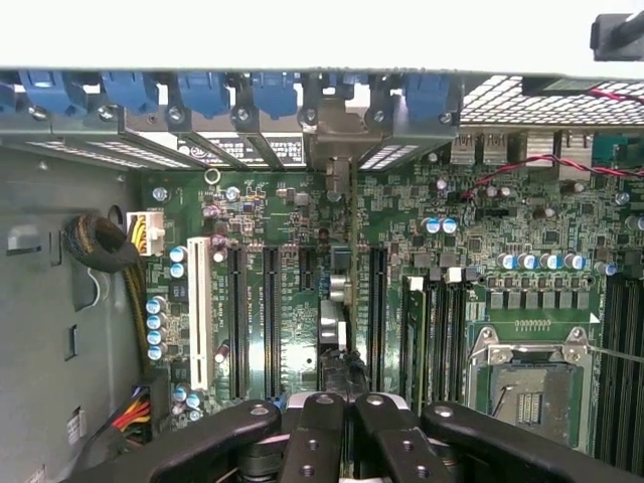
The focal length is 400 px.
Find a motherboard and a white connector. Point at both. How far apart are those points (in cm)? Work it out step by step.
Motherboard: at (468, 286), depth ≈ 22.2 cm
White connector: at (148, 221), depth ≈ 20.7 cm
Difference in the image plane ≈ 17.7 cm
Depth difference = 22.2 − 20.7 = 1.5 cm
Total distance = √(difference in the image plane² + depth difference²) = √(17.7² + 1.5²) = 17.8 cm
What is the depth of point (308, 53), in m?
0.077
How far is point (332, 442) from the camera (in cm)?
8.6
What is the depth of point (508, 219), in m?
0.232
